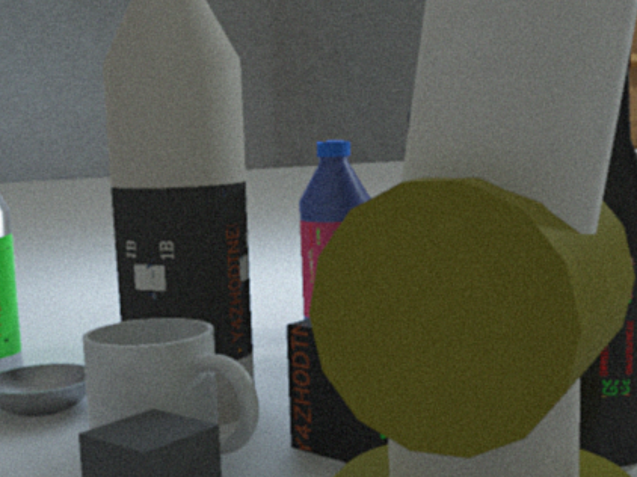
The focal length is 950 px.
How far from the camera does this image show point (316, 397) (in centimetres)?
54.2

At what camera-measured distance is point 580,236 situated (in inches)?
14.13

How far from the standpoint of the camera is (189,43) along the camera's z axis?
58.1 cm

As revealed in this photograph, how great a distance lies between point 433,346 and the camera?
34.9 centimetres

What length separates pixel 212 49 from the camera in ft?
1.929

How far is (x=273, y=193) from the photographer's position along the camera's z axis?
261.7 centimetres

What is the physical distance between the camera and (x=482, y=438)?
1.131 ft

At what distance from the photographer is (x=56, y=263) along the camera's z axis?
138.9cm

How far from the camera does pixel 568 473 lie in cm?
38.0
